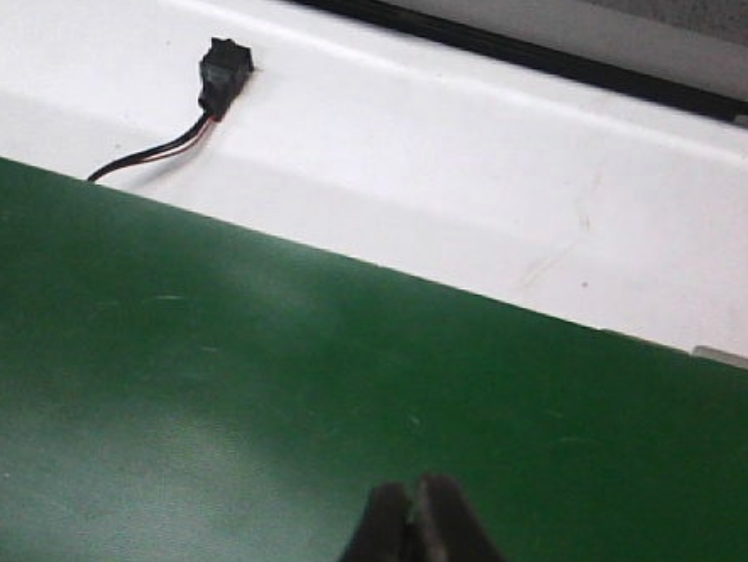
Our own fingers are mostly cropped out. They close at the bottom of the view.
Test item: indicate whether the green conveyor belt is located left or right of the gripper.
To line up with the green conveyor belt, the gripper must shift left.

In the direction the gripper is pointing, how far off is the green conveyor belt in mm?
Along the gripper's pointing direction, the green conveyor belt lies ahead of the fingertips by 151 mm.

